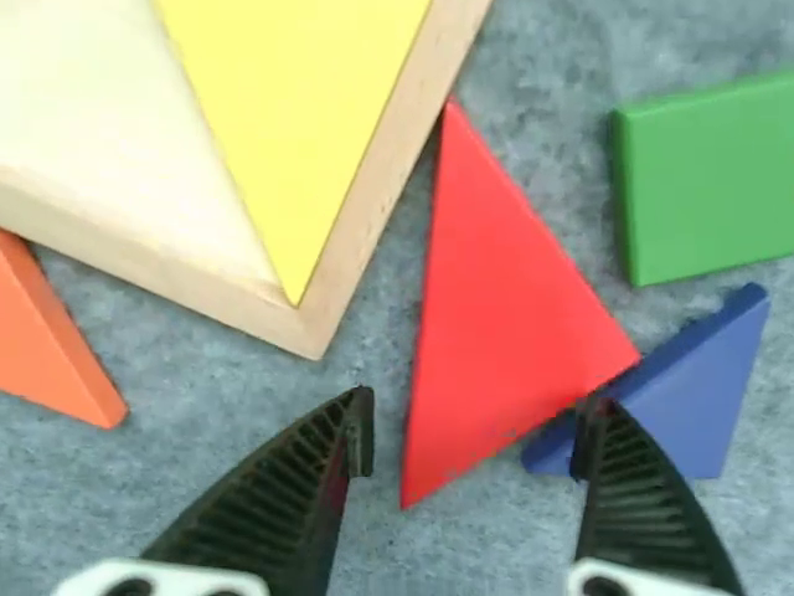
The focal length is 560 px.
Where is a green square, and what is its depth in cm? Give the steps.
Pixel: (707, 174)
Edges: (691, 92), (726, 267)
Span in pixels = √((726 - 691)² + (267 - 92)²) = 178 px
Actual span ≈ 3.5 cm
Depth = focal length × actual span / span in pixels = 560 × 3.5 / 178 = 11.0 cm
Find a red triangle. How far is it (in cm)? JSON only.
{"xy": [498, 322], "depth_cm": 11.8}
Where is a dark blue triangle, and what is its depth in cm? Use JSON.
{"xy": [684, 397], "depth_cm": 12.3}
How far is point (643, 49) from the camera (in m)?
0.106
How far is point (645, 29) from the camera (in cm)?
10.5
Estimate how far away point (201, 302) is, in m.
0.119
